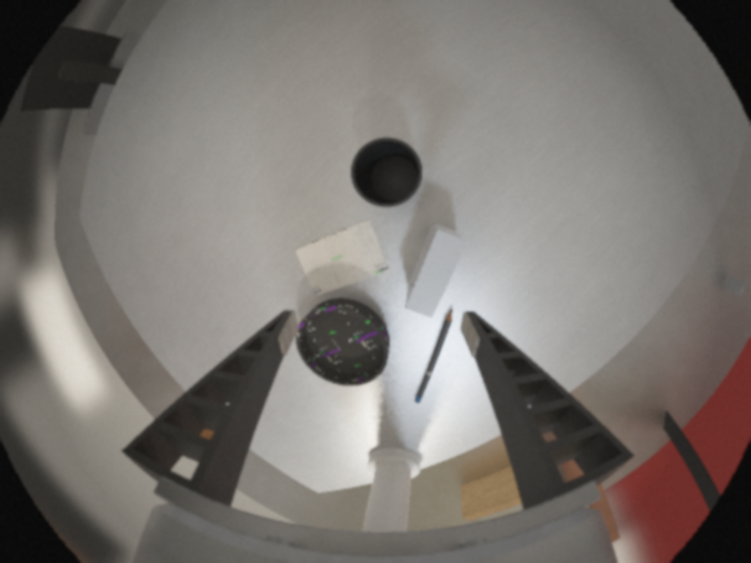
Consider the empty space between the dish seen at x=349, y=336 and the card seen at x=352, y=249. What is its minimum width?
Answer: 9 millimeters
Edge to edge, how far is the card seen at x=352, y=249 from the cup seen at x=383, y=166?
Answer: 24 millimeters
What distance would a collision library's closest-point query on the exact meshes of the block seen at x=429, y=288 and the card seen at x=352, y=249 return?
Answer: 23 millimeters
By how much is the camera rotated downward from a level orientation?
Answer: 69°
